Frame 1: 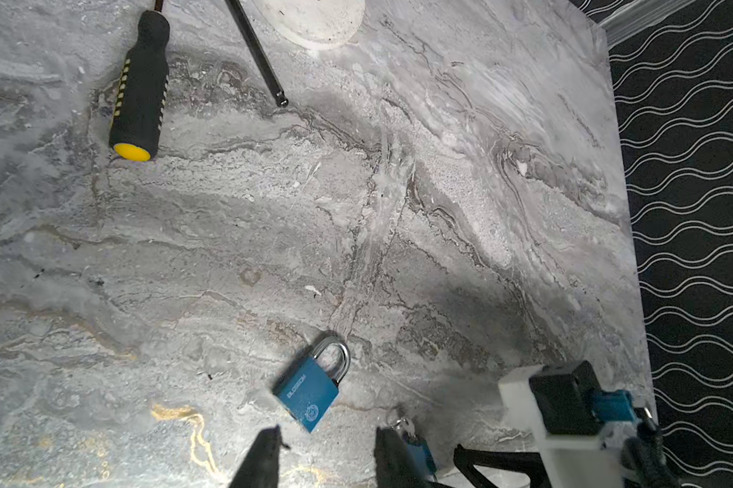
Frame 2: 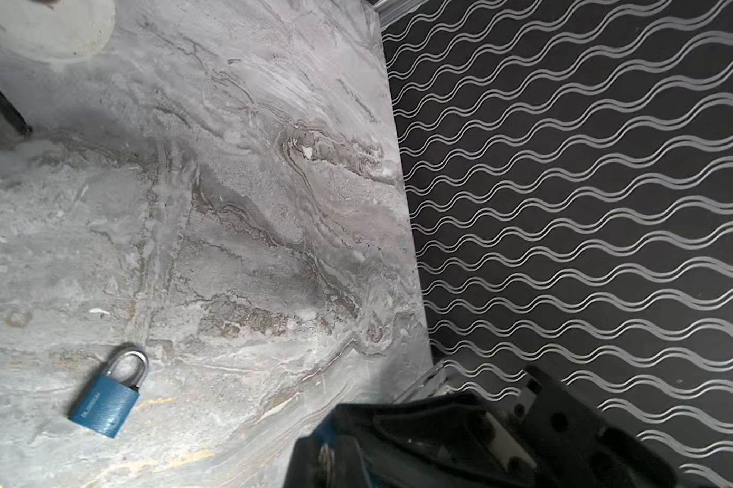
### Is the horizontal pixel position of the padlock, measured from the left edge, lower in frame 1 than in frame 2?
no

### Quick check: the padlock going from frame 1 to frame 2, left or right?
left

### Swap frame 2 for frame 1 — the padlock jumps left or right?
right

